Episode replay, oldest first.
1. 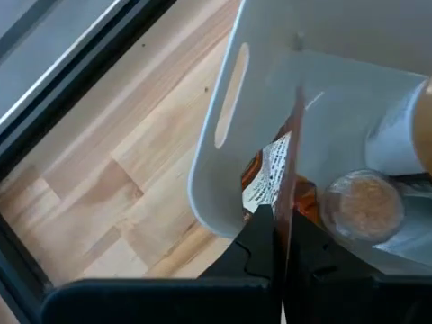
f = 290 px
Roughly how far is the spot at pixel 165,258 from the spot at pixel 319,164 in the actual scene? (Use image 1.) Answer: 5.1 inches
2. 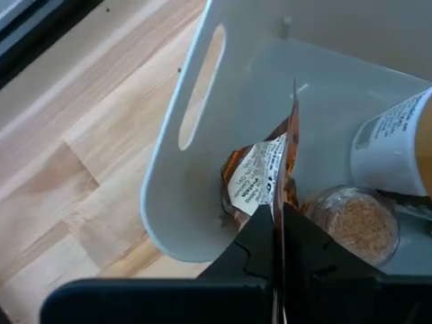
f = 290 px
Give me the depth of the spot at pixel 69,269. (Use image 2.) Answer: 7.8 inches
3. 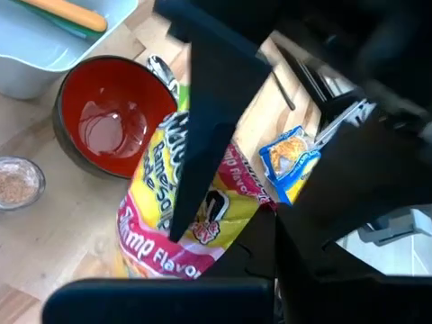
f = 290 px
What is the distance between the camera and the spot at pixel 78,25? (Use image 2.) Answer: 8.1 inches
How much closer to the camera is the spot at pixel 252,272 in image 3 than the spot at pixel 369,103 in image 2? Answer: 4.4 inches
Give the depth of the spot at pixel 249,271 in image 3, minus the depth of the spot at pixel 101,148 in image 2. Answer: -5.5 inches
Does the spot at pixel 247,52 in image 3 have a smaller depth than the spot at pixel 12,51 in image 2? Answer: Yes
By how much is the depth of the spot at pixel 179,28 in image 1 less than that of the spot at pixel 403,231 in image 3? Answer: 46.5 inches
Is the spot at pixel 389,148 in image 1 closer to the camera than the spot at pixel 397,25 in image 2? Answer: Yes
